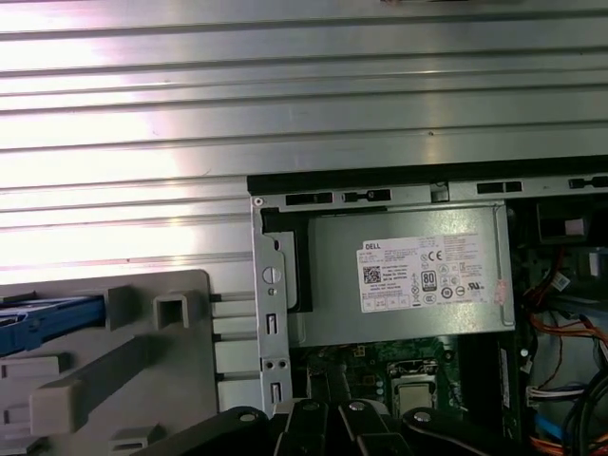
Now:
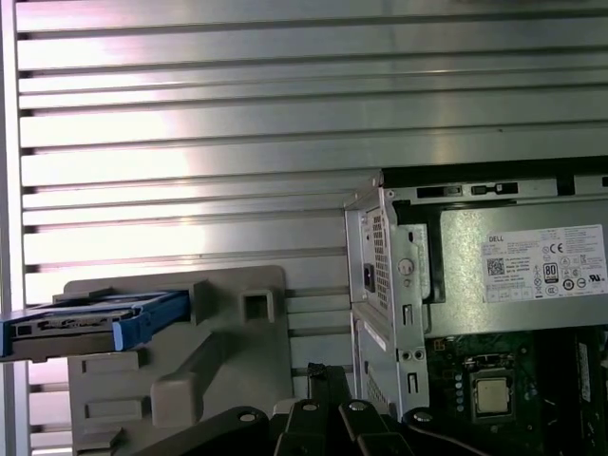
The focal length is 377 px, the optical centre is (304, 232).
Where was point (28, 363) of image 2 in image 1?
out of view
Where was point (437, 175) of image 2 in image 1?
[306, 182]
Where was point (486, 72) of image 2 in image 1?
[416, 75]
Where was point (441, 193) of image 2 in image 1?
[311, 200]
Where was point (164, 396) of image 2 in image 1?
[41, 404]
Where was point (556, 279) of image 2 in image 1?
[434, 287]
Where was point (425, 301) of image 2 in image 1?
[290, 310]
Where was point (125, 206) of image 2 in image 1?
[51, 210]
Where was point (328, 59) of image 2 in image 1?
[255, 62]
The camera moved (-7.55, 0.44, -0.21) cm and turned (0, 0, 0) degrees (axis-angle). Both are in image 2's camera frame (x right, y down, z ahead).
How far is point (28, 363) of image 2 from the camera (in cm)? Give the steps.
Match in image 1: out of view, so can't triangulate
Depth ≈ 37.3 cm
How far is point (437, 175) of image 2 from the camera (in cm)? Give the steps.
Match in image 1: (306, 182)
Lens distortion: small
Without the rotation = (306, 182) rotated by (0, 0, 0) degrees = (306, 182)
Disparity in x = 306 − 437 = -131 px
Pixels from centre = 306 − 304 = 2 px
Depth = (focal length × move right − pixels from centre × move ahead) / disparity = (377 × (-7.55) − 2 × (-0.21)) / (-131) = (-2846.35 − (-0.42)) / (-131) = -2845.93 / (-131) = 21.7 cm
